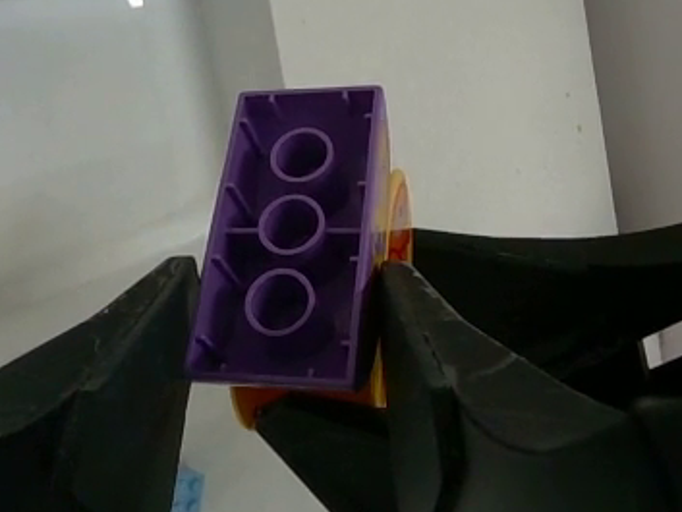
Query: Checking: how far is pixel column 107, row 348 from my camera right now?
Result: Along the camera's viewing axis, pixel column 107, row 348 is 9.7 centimeters out.
Query: what is distance between pixel column 418, row 449 and pixel column 354, row 387
Result: Going straight from pixel column 418, row 449 to pixel column 354, row 387 covers 4.1 centimeters.
Query: How far does the camera sit from pixel column 254, row 460?
Result: Looking through the camera, pixel column 254, row 460 is about 31.9 centimeters away.
Query: is pixel column 354, row 387 nearer to camera compared to pixel column 418, row 449
Yes or no?
Result: No.
Query: how much further is pixel column 346, row 221 than pixel column 111, row 480 from the cam
Result: The depth gap between pixel column 111, row 480 and the farther pixel column 346, row 221 is 6.5 centimeters.
Query: How far from the camera would you say pixel column 644, row 126 is?
Result: Judging by eye, pixel column 644, row 126 is 60.4 centimeters from the camera.
